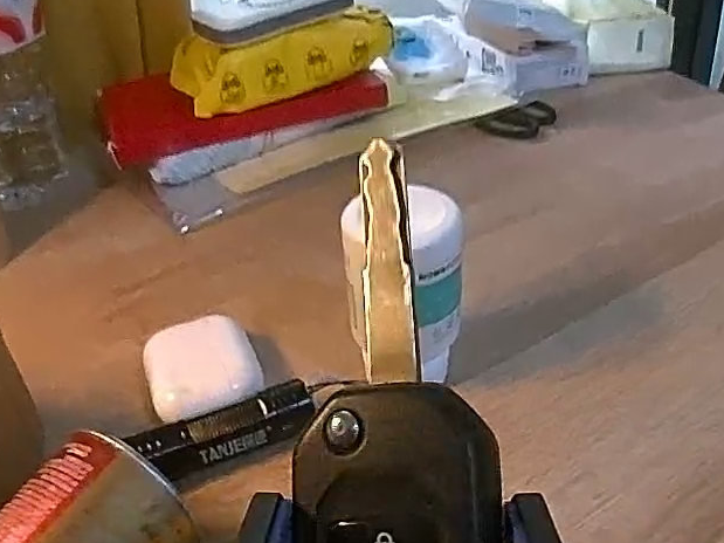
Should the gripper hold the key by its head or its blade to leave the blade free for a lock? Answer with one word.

Head

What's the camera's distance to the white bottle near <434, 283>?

About 25.0 cm from the camera.

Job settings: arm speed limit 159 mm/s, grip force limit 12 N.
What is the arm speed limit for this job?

159 mm/s

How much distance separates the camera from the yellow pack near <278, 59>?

That's 41.7 cm.

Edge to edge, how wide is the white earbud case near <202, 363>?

About 4.5 cm.

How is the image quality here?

The picture is fairly well lit but somewhat soft and grainy.

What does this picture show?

A gripper holds a car key with a black head upright over a wooden table, with a white case, a black pen-like flashlight, a can, a white bottle and a pile of packages around it.

